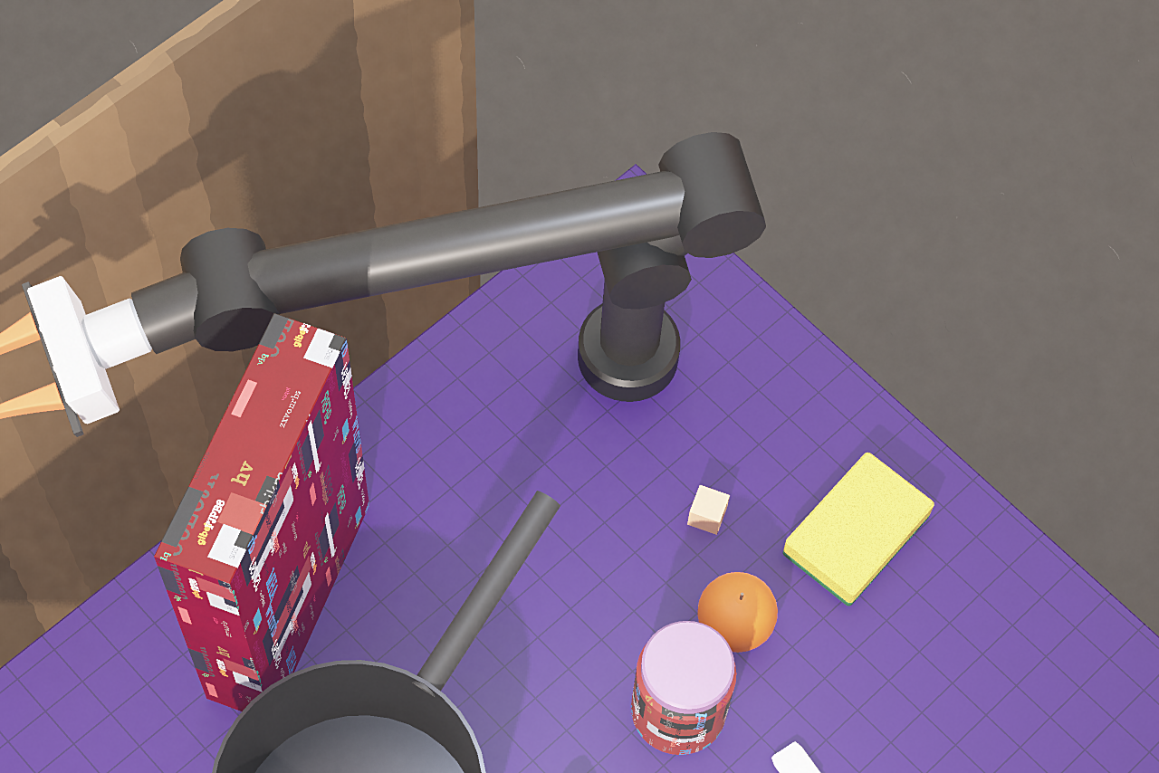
Q: 3.7m: is the box at column 268, row 514 farther than that from the camera? Write 1 for yes and 0 for no.
A: 0
Q: Please determine how far apart the block at column 708, row 510 and the box at column 268, row 514 are. Answer in a sentence.
A: That's roughly 0.43m.
Q: please estimate depth for the sponge at column 857, row 529
Answer in a sentence.
A: I'd say 1.81m.
